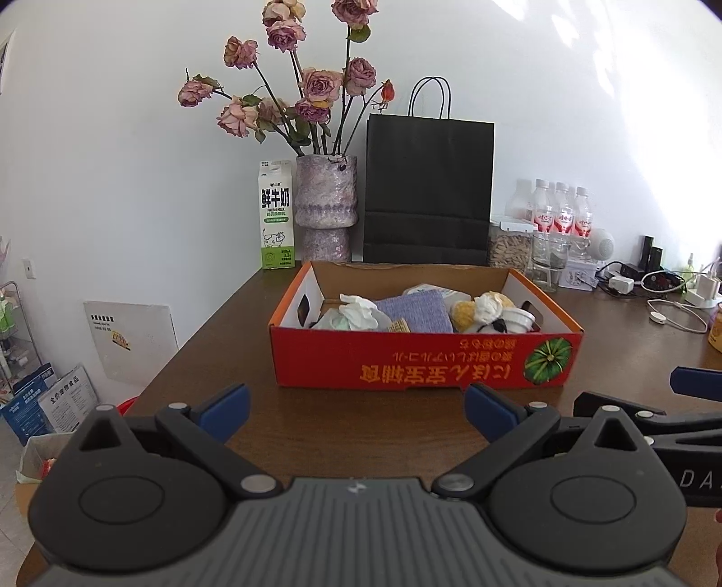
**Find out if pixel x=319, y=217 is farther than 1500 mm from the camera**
no

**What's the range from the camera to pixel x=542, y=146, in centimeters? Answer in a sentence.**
The distance between the lens and pixel x=542, y=146 is 66.6 cm.

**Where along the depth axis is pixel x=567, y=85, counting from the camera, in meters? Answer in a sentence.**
Pixel x=567, y=85 lies at roughly 0.591 m from the camera.

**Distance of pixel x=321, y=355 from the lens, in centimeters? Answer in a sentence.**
Measured from the camera, pixel x=321, y=355 is 32.0 cm away.

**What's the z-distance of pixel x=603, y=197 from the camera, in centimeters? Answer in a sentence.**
The distance from the camera to pixel x=603, y=197 is 68.9 cm.

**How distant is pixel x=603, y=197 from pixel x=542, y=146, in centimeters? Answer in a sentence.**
Measured in 3D, the distance from pixel x=542, y=146 to pixel x=603, y=197 is 22.7 cm.

